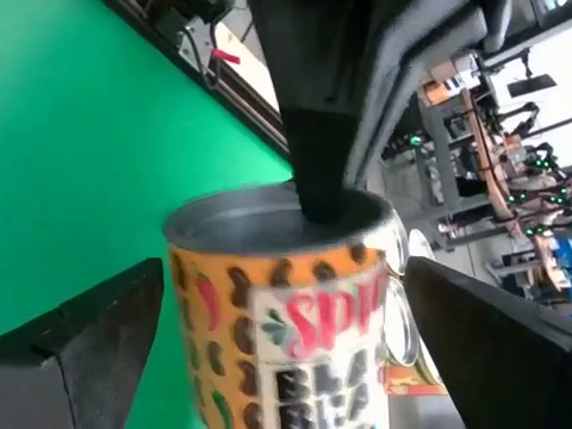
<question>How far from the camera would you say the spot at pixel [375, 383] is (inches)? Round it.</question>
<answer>Approximately 4 in.</answer>
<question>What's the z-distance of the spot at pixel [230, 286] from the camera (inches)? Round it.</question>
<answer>4 in.</answer>
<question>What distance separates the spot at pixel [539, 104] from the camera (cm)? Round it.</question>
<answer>I'd estimate 390 cm.</answer>
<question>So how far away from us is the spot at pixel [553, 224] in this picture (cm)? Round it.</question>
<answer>That's 350 cm.</answer>
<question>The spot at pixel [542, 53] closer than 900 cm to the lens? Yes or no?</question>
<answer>Yes.</answer>
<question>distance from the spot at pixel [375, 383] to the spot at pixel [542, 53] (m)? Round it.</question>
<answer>Somewhere around 4.68 m.</answer>
